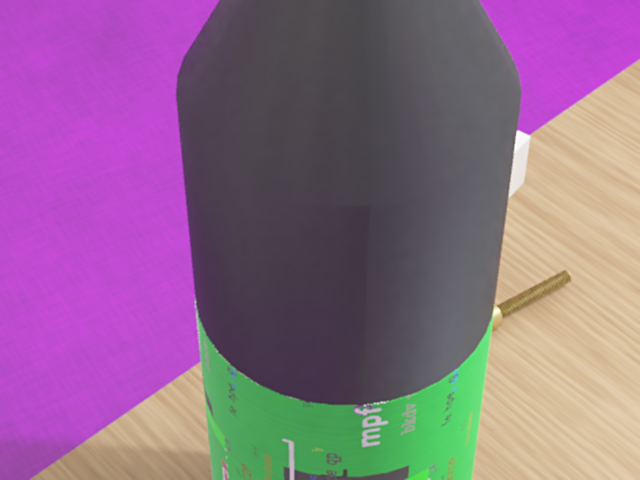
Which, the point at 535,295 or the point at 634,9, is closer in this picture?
the point at 535,295

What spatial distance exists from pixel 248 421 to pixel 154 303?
217 mm

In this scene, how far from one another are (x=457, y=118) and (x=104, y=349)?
1.000 feet

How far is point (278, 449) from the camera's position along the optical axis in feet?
1.384

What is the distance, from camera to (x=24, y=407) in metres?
0.593

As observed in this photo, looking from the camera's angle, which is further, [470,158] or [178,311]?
[178,311]

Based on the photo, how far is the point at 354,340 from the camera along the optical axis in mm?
379

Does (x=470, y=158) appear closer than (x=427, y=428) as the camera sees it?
Yes

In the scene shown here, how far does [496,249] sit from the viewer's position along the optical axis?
391mm

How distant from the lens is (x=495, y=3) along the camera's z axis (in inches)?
30.52

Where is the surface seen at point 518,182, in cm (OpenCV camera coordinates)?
(9.1, -2.6, 67.5)

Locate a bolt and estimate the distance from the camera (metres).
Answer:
[529,296], 0.622 metres

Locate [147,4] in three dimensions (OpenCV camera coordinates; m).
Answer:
(-0.091, -0.125, 0.775)

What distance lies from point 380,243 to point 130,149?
1.191ft

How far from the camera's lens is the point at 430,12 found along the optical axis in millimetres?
335

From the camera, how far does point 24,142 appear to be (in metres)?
0.701

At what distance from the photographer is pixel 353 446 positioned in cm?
41.3

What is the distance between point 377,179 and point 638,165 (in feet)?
1.224
